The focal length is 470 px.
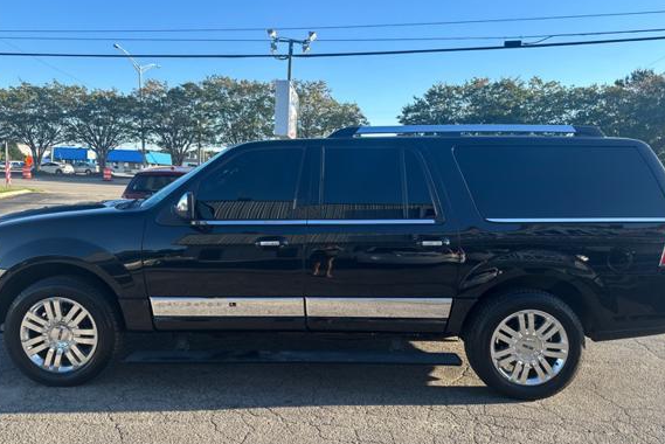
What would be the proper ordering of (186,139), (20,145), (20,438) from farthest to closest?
1. (20,145)
2. (186,139)
3. (20,438)

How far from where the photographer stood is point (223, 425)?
305cm

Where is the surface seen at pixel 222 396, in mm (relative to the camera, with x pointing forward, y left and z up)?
(3451, 807, -1282)

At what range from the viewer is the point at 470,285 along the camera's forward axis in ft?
11.4

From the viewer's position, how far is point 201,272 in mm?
3438

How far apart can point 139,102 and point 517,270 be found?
162 feet

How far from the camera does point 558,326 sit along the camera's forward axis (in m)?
3.52

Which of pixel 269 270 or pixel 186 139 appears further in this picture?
pixel 186 139

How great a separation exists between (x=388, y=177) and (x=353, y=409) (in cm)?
170

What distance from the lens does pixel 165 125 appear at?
155 ft

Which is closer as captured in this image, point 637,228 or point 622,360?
point 637,228

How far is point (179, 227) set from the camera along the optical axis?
11.3 feet

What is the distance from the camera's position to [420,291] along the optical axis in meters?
3.48

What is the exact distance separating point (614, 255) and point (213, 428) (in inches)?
120

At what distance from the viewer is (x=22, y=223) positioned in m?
3.49

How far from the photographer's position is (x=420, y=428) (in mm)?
3106

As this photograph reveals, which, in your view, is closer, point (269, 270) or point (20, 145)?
point (269, 270)

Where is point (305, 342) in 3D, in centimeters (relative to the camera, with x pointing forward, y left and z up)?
(412, 24, -106)

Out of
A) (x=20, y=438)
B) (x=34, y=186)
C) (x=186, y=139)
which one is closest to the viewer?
(x=20, y=438)

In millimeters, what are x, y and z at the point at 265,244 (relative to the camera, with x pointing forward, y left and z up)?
(3421, 483, -165)

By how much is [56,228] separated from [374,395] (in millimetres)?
2665

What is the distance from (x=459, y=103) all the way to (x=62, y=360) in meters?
45.9

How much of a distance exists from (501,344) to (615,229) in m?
1.16
